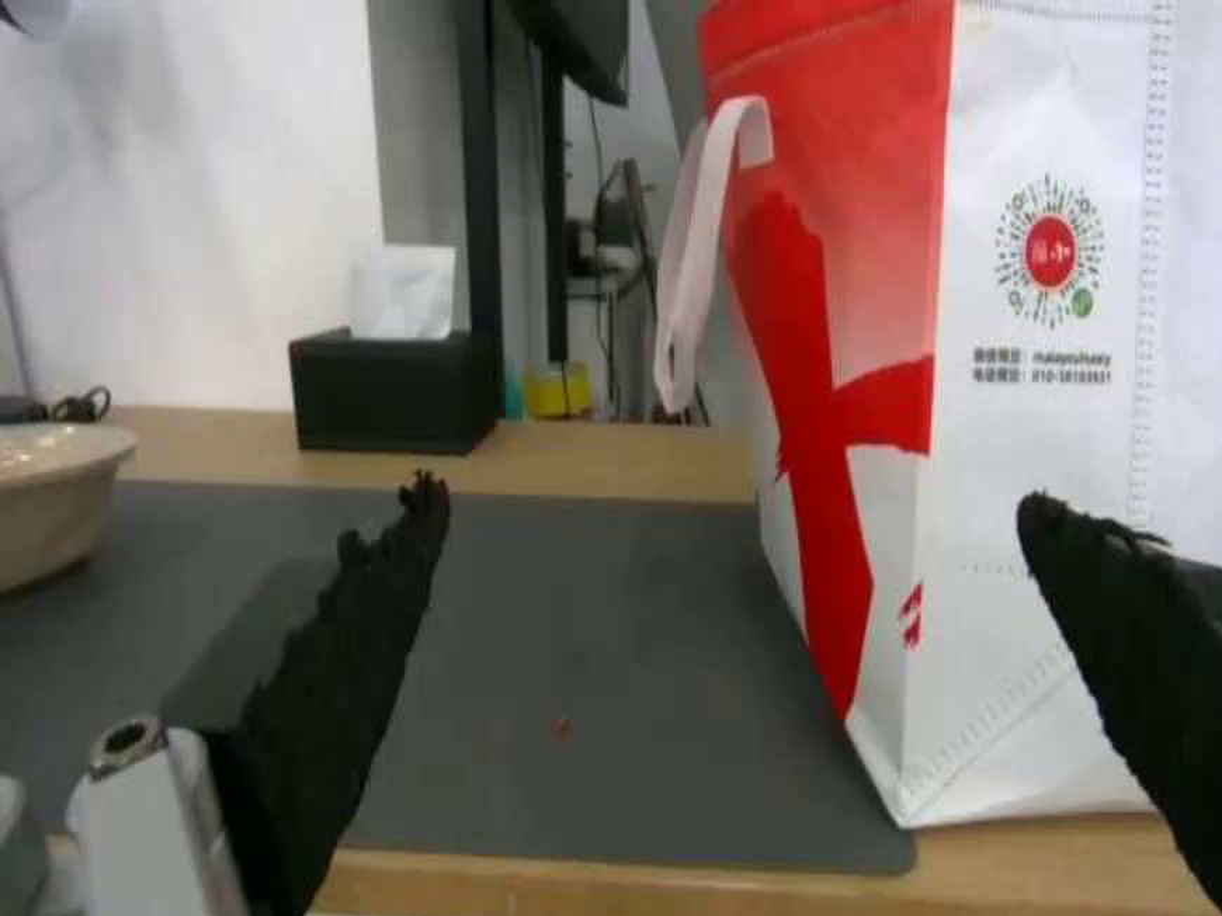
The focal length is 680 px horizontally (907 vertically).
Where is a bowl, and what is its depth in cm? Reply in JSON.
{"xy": [51, 486], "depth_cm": 46.8}
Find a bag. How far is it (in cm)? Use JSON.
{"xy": [1054, 420], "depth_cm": 28.6}
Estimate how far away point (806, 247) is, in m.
0.318
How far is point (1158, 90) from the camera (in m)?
0.274
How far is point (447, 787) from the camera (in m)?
0.347
